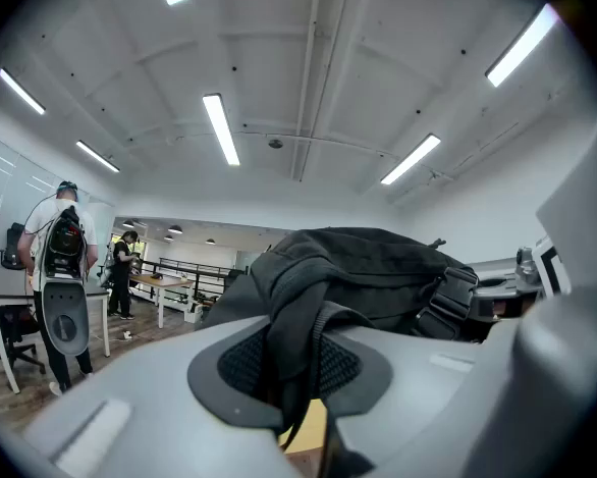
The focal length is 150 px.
1. From this vantage point, how far off is point <185, 165>? Reply in plain English.
That's 3.40 meters.
2. At what distance from the camera does point <170, 123> appear? Reply in plain English.
2.09 meters.
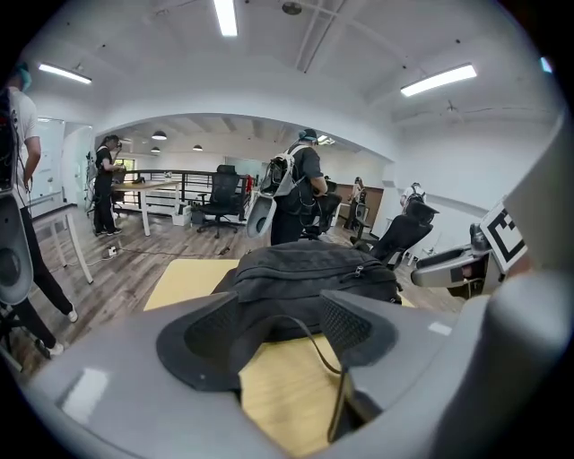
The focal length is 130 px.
3. From this vantage point, how far off is point <347, 235>? Reply in plain English.
That's 3.38 meters.
4. At what distance from the camera does point <380, 220> appear? Reply in plain English.
3.37 meters.
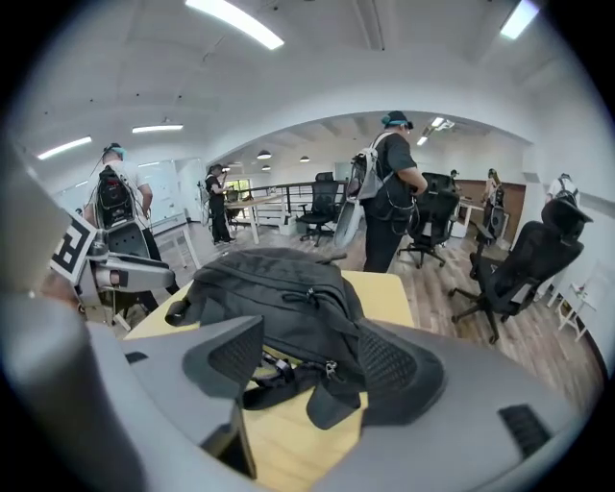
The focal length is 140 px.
5. From this vantage point, how far off is point <335, 115>? Reply in plain English.
That's 1.99 meters.
6. At what distance from the camera does point <424, 231> appear? Reply in plain English.
1.41 meters.
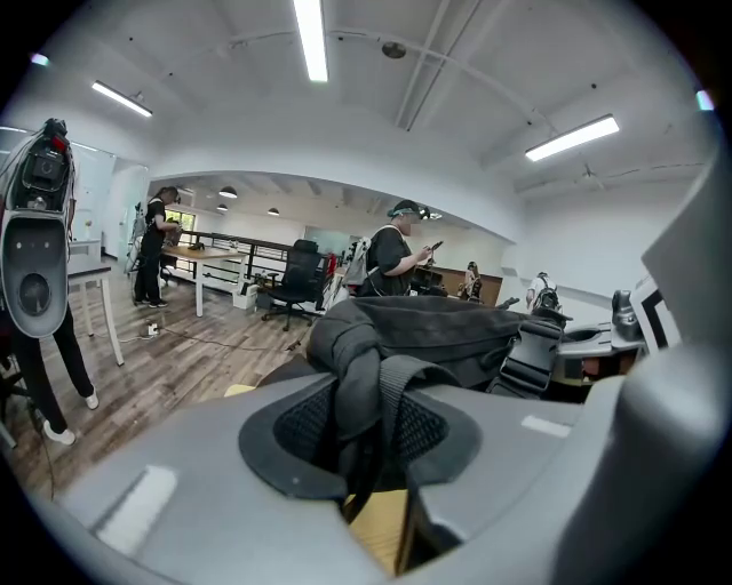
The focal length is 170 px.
7. From this vantage point, how far off is point <305, 154>? Reply in plain English.
That's 2.32 meters.
8. At what distance from the camera does point <305, 275> appear? Reply in plain English.
2.39 meters.
